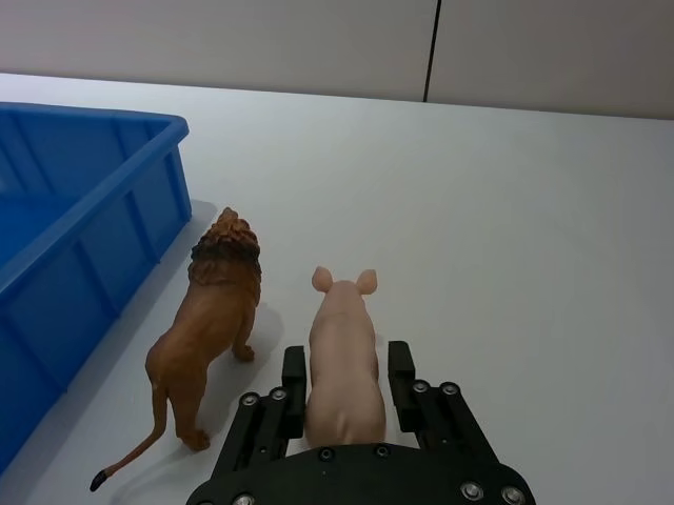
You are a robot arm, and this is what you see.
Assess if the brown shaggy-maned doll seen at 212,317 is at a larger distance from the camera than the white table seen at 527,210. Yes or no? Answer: no
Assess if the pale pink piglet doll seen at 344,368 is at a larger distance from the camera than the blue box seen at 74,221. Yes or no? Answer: no
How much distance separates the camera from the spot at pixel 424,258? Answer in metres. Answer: In this image, the depth of the spot at pixel 424,258 is roughly 0.284 m.
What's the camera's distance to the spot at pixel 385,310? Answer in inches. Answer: Relative to the camera, the spot at pixel 385,310 sits at a depth of 9.7 in.
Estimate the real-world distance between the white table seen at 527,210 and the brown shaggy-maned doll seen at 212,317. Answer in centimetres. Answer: The actual distance between the white table seen at 527,210 and the brown shaggy-maned doll seen at 212,317 is close to 26.2 cm.
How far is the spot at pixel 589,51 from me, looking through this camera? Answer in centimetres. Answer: In this image, the depth of the spot at pixel 589,51 is roughly 44.0 cm.
